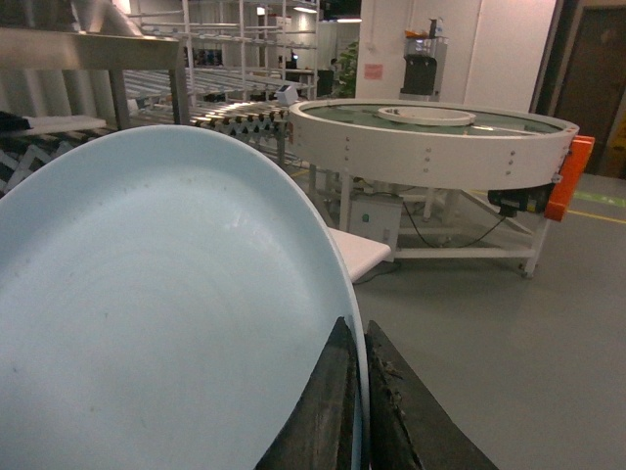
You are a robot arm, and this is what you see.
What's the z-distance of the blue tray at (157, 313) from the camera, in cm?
13.1 centimeters.
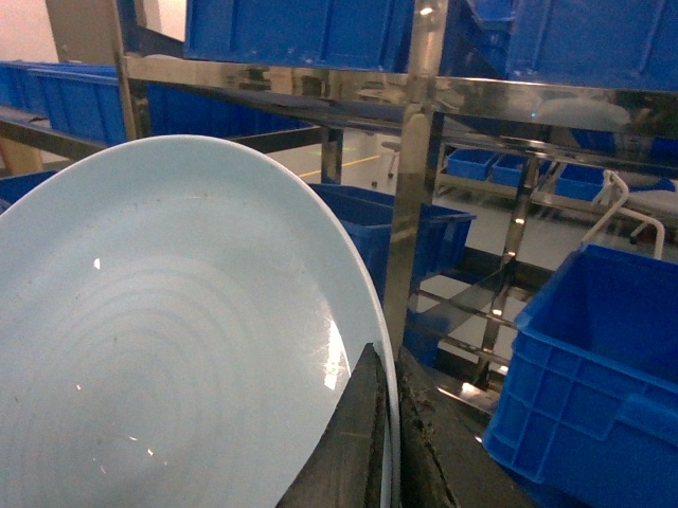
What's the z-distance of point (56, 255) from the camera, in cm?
14.4 centimeters.
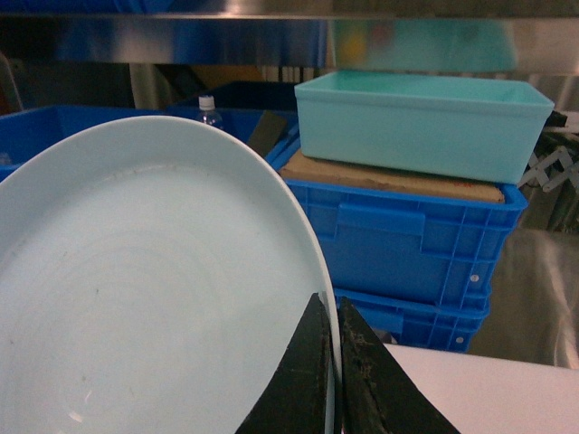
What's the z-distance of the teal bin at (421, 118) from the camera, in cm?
45.8 centimeters.
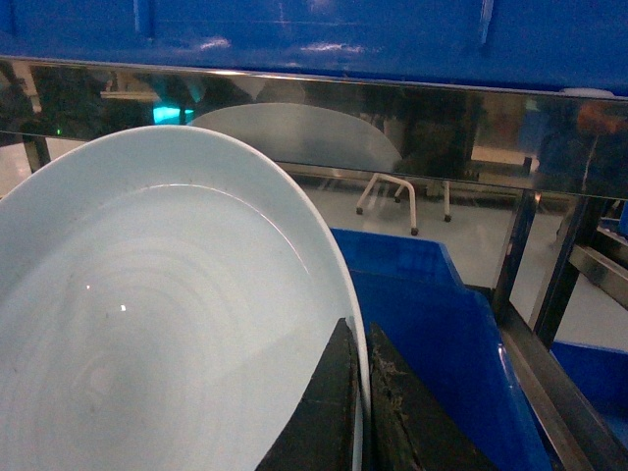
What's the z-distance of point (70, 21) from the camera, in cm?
23.2 centimeters.
